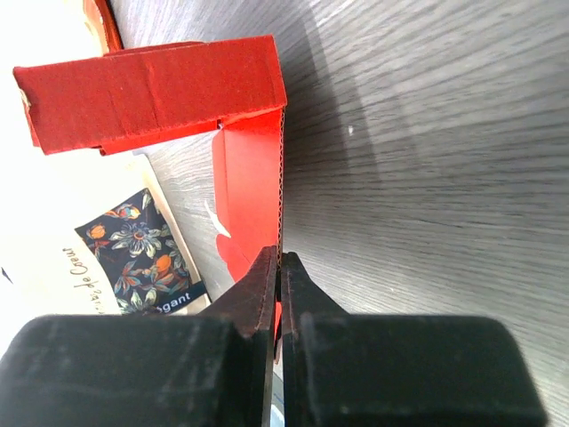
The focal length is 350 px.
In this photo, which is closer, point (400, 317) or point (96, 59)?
point (400, 317)

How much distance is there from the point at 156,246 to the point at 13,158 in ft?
0.85

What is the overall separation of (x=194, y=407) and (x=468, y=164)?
0.10m

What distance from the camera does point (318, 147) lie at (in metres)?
0.16

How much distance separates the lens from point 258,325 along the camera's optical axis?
0.227ft

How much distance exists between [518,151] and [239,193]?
15.5 centimetres

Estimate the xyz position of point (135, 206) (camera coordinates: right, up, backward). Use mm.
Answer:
(-255, 11, -589)

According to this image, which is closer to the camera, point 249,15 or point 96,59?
point 96,59

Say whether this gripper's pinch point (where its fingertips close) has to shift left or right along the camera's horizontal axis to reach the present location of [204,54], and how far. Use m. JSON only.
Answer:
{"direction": "left", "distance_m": 0.025}

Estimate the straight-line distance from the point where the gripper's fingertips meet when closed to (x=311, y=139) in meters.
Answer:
0.06

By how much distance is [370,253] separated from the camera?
0.523 ft

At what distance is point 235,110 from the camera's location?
0.12 meters

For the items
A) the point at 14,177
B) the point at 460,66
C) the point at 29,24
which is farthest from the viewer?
the point at 14,177

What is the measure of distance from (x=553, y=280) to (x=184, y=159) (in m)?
0.35

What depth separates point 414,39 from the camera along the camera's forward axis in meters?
0.10

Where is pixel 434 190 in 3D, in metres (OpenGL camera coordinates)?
(0.048, 0.007, -0.113)

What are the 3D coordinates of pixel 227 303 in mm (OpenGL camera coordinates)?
(-14, -22, -85)

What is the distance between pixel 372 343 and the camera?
33 mm

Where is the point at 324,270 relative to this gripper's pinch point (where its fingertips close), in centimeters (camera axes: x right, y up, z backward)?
(2.5, -1.6, -5.7)

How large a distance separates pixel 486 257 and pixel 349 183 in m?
0.06

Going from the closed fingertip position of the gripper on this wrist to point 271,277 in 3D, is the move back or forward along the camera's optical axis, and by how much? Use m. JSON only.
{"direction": "back", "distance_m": 0.043}

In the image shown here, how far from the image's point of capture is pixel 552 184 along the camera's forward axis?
0.270 ft

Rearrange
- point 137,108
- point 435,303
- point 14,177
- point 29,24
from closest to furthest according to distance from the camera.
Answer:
point 137,108 < point 435,303 < point 29,24 < point 14,177

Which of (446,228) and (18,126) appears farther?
(18,126)

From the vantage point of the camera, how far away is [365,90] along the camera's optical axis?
0.392ft

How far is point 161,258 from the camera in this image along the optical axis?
1.958 feet

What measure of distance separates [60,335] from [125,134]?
91 millimetres
